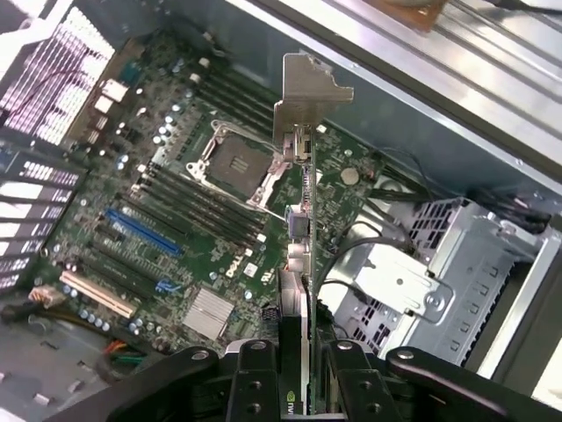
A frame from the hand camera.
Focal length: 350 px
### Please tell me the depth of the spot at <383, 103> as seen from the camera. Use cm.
26.8

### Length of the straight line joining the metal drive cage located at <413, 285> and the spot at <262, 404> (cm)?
26.5

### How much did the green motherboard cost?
The photo doesn't show its price, so I can't tell.

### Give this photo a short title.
Gripper holding a card over an open computer

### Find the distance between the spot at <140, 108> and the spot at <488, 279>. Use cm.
39.5

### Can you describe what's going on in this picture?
A black gripper holds an expansion card edge-on, with its metal bracket pointing toward the top of the photo. Behind it is an open computer case with a green motherboard, several slots and an uncovered processor socket area. A silvery metal structure sits inside the case on the right.

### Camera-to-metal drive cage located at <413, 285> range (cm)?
30.7

